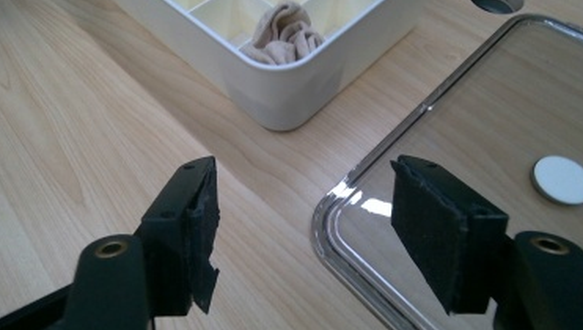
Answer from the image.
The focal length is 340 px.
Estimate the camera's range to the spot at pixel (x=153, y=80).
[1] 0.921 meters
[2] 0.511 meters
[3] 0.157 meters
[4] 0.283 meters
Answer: 4
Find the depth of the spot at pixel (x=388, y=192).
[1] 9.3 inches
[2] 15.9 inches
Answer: 1
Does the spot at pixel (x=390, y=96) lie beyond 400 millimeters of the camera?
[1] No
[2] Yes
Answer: 1
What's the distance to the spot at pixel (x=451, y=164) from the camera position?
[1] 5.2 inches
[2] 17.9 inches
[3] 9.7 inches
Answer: 3
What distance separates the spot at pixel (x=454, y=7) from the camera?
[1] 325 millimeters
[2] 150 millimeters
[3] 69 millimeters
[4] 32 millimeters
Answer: 1
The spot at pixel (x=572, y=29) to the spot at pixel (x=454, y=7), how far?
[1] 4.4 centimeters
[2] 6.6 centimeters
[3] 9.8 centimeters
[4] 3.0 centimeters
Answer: 3
